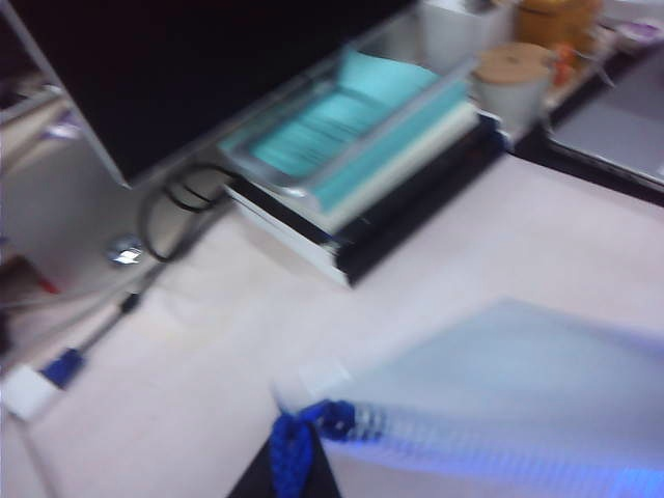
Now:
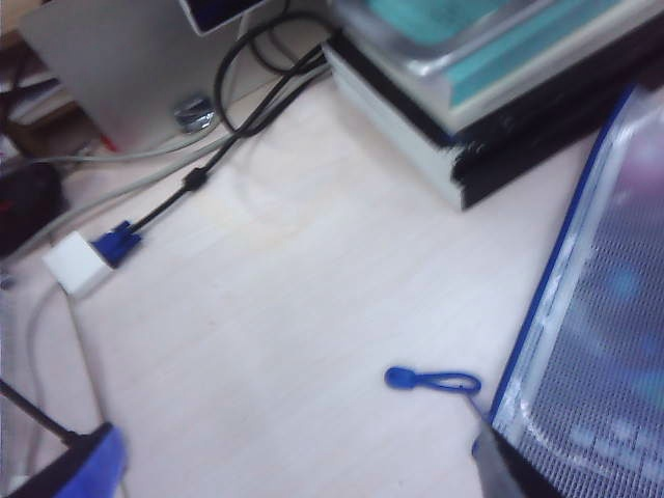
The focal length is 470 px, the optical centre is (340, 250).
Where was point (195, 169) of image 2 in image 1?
[130, 295]
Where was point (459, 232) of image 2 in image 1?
[349, 305]
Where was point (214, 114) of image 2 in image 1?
[141, 251]
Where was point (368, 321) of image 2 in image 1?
[288, 386]
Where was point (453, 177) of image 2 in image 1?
[338, 266]
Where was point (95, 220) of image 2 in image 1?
[42, 353]
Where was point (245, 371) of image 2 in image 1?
[189, 451]
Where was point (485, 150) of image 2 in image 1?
[355, 242]
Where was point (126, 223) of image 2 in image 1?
[71, 351]
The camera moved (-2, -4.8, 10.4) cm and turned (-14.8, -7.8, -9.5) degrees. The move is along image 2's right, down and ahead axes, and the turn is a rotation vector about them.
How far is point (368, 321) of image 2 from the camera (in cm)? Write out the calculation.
In image 1: (288, 386)
Lens distortion: small
Without the rotation = (288, 386) rotated by (14.8, 7.8, 9.5) degrees = (342, 256)
Parallax in y = 256 - 321 = -65 px
Pixels from centre = 256 - 250 = 6 px
Depth = (focal length × move down - pixels from centre × move ahead) / parallax = (470 × (-4.8) - 6 × 10.4) / (-65) = (-2256 - 62.4) / (-65) = -2318.4 / (-65) = 35.7 cm
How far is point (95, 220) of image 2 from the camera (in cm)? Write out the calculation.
In image 1: (42, 353)
Lens distortion: small
Without the rotation = (42, 353) rotated by (14.8, 7.8, 9.5) degrees = (125, 186)
Parallax in y = 186 - 220 = -34 px
Pixels from centre = 186 - 250 = -64 px
Depth = (focal length × move down - pixels from centre × move ahead) / parallax = (470 × (-4.8) - (-64) × 10.4) / (-34) = (-2256 - (-665.6)) / (-34) = -1590.4 / (-34) = 46.8 cm
